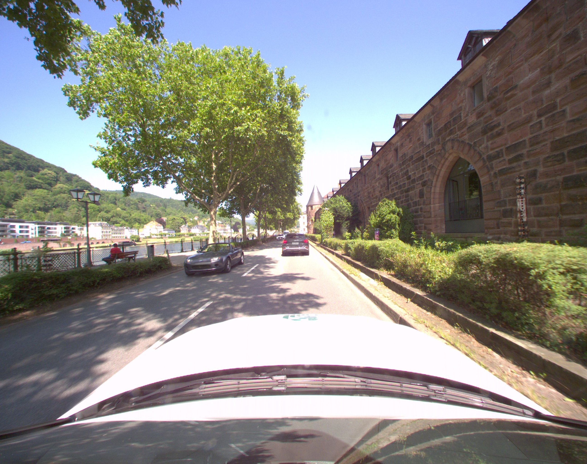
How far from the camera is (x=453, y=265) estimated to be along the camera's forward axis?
3.29 m

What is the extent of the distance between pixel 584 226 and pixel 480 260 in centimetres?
594

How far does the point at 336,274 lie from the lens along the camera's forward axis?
7.61m

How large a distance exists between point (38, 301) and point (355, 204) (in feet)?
97.1

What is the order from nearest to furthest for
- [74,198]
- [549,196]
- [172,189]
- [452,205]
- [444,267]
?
[444,267] → [549,196] → [74,198] → [452,205] → [172,189]

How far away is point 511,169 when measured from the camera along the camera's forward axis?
8.82m

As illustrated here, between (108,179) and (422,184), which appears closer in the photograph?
(422,184)

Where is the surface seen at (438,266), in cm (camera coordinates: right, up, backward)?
(255, -64, -397)

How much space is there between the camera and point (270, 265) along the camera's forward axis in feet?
33.6

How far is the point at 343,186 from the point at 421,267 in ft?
109

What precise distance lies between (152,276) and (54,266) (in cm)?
453

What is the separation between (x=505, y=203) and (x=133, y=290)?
14.3 meters

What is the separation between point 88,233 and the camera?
1031 centimetres

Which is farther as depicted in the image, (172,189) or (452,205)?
(172,189)

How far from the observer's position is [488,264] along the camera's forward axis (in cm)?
271

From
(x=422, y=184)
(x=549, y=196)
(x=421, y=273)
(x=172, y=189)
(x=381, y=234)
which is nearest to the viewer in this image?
(x=421, y=273)

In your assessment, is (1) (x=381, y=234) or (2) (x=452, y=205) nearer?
(2) (x=452, y=205)

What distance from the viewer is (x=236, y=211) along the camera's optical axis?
160ft

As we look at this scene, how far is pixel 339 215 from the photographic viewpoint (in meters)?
30.1

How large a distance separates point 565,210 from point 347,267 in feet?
23.7

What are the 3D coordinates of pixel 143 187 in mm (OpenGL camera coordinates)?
(-16181, 4445, -23063)

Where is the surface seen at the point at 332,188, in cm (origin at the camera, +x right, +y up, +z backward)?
(853, 1018, -5339)

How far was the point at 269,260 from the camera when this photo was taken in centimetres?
1187
